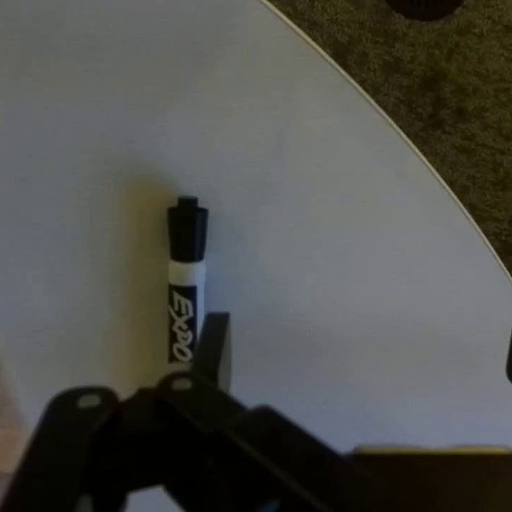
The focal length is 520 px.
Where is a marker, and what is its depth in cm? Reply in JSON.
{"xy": [187, 215], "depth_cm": 23.2}
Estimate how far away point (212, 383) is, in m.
0.12
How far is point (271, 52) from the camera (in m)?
0.23
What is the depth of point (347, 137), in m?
0.25
